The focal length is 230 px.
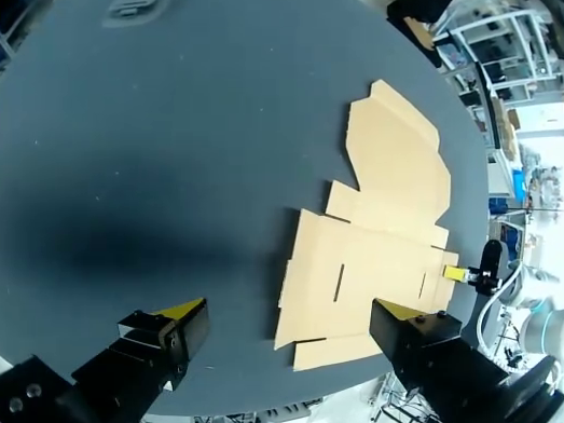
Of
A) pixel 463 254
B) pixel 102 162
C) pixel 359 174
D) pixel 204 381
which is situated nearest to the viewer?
pixel 102 162

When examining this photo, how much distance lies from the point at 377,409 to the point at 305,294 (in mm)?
2206

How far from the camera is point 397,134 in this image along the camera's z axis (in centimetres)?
29.7

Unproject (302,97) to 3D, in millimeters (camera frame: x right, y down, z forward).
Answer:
(22, -126, 228)

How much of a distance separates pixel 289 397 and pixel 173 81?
37.7 cm

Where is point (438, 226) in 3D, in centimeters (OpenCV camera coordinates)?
(28.9, 2.3, 34.8)

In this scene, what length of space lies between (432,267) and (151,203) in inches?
17.00

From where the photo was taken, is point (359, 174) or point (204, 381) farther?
point (359, 174)

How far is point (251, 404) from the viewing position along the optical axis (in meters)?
0.19

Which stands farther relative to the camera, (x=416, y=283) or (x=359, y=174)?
(x=416, y=283)

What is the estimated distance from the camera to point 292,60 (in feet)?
0.74

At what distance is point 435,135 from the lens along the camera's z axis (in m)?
0.35

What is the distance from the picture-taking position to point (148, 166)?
165 millimetres

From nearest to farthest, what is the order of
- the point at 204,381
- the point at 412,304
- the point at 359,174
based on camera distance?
the point at 204,381 → the point at 359,174 → the point at 412,304

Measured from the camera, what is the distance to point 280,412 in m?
0.73

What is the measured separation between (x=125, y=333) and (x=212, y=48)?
252 mm

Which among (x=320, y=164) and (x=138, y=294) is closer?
(x=138, y=294)

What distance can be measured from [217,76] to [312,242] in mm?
195

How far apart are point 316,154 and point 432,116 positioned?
1.076 feet

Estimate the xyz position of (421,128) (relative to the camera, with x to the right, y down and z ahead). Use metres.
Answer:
(0.245, -0.151, 0.331)

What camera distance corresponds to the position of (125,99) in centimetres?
15.2

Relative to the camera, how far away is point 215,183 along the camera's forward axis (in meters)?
0.19

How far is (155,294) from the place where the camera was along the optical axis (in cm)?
16.4
